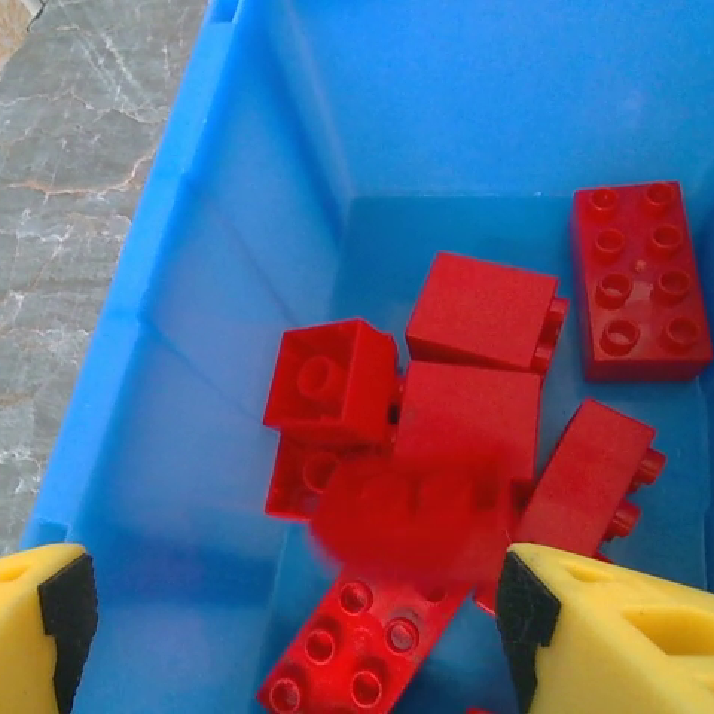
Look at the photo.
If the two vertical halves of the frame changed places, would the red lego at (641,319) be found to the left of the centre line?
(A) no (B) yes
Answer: B
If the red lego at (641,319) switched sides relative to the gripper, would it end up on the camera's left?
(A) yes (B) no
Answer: A
